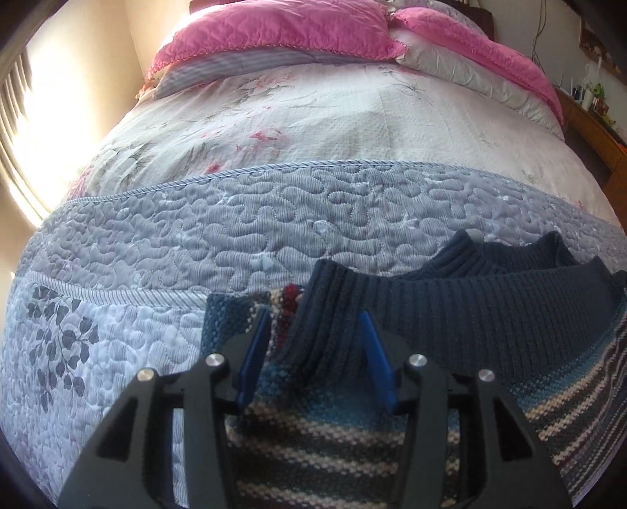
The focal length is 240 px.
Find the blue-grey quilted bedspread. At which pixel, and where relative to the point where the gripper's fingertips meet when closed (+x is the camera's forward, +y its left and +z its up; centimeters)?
[243,227], offset (7.7, 6.4, 6.2)

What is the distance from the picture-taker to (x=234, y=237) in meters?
0.204

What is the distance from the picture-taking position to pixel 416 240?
7.69 inches

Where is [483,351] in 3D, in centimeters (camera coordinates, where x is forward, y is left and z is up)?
(10.9, -9.9, -5.5)

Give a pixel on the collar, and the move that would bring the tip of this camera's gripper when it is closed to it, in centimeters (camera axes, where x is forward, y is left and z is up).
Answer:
[505,250], offset (3.5, -17.0, 4.1)

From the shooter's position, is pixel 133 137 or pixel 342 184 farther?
pixel 133 137

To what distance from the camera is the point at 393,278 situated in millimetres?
161

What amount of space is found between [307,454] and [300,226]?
0.171 m

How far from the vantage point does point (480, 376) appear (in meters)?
0.064

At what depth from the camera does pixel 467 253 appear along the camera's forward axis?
163mm

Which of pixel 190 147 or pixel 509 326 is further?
pixel 190 147

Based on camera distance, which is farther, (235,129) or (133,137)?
(133,137)

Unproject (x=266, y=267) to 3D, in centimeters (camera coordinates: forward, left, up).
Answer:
(19.0, 3.9, -0.7)

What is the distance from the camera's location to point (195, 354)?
0.147 m

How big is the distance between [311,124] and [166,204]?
0.670 feet

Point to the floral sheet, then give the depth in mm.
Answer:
(313, 117), 283 mm

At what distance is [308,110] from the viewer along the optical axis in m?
0.293

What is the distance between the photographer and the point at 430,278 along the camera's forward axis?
158 millimetres

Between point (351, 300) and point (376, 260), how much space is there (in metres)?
0.057

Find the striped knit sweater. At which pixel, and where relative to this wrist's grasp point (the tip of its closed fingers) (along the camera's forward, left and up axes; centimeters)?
(392, 442), offset (-3.7, -4.0, -6.2)

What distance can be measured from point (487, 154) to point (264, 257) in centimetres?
35.6
